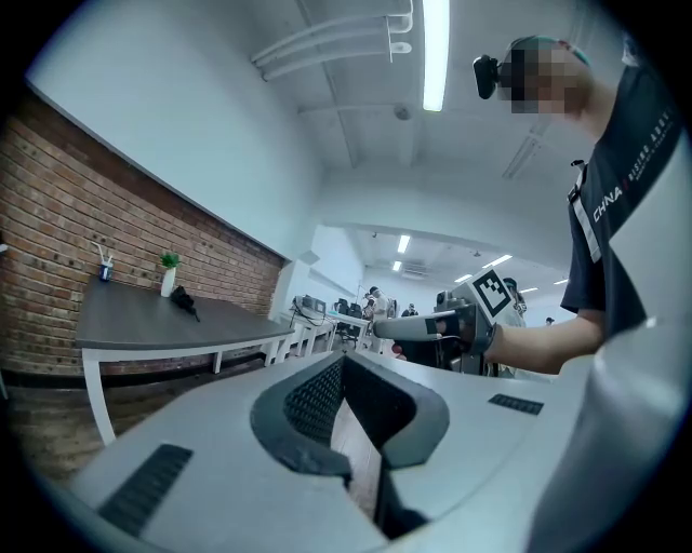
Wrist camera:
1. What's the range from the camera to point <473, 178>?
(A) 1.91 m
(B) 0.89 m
A
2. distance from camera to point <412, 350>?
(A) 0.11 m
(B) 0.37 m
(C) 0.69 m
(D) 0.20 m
D
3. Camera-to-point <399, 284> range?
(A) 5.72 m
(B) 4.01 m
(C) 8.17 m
A
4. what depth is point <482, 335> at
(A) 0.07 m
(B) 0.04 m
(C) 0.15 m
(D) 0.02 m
C
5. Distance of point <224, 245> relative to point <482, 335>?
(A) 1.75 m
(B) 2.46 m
A
